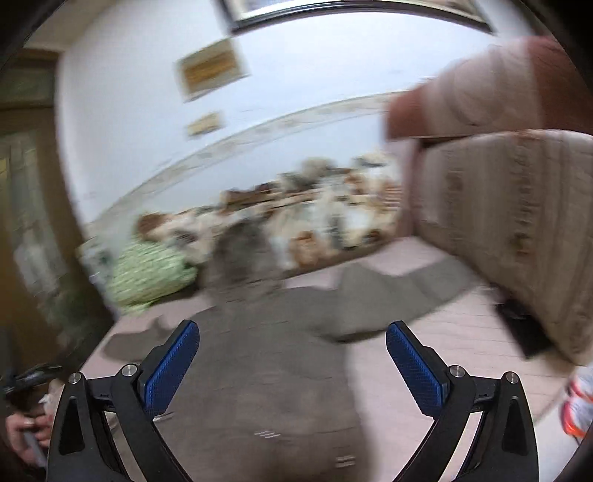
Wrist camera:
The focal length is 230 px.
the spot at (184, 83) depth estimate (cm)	80.1
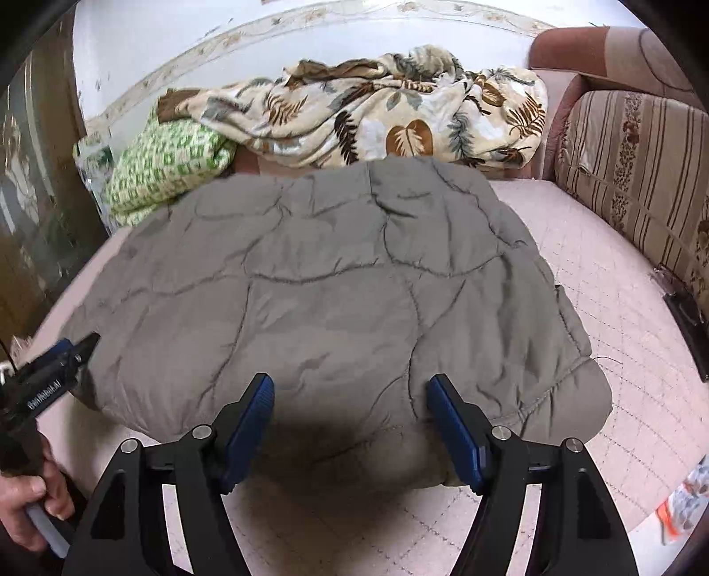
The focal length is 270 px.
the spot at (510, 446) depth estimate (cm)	6.2
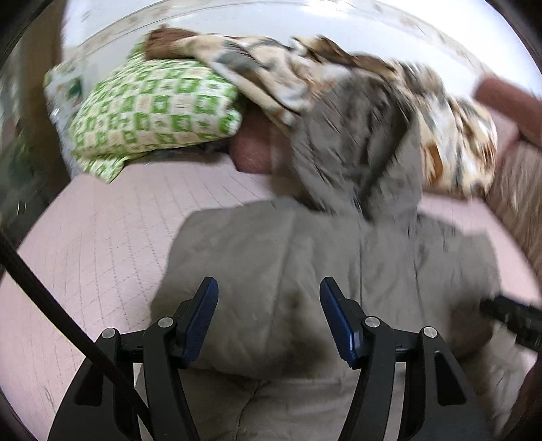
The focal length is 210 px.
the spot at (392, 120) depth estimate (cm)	32.0
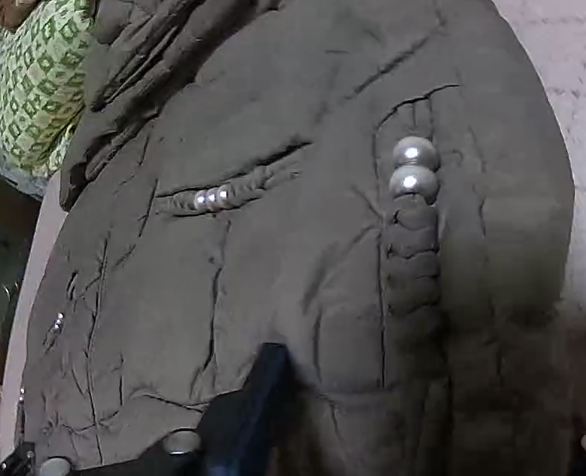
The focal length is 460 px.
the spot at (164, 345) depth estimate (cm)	19.5
